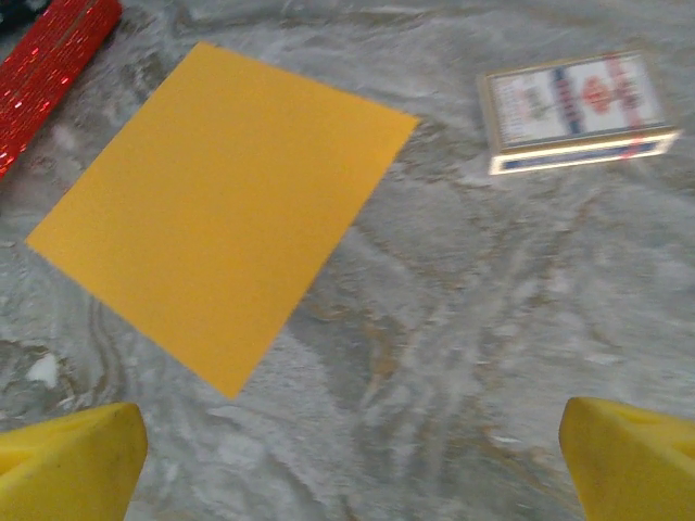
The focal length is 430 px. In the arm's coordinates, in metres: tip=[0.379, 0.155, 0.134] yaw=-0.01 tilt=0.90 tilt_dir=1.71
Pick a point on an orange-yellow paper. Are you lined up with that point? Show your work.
Orange-yellow paper: at (201, 225)
Going straight down, the gripper lands at: (401, 443)
Gap right in the picture: about -0.115 m
Gap up in the picture: about 0.128 m
Picture right, in the arm's axes = (cos(yaw), sin(yaw)) = (cos(-0.01), sin(-0.01)) = (1.000, -0.010)
Picture up, in the arm's axes = (-sin(yaw), cos(yaw)) = (0.010, 1.000)
Move = gap right * picture right + gap up * picture up = -0.115 * (1.000, -0.010) + 0.128 * (0.010, 1.000) = (-0.114, 0.129) m
New position = tip + move = (0.379, 0.155) + (-0.114, 0.129) = (0.265, 0.284) m
Length of the move = sqrt((-0.114)^2 + 0.129^2) = 0.172 m
Lined up (within 0.02 m)? 0.172 >= 0.02, so no
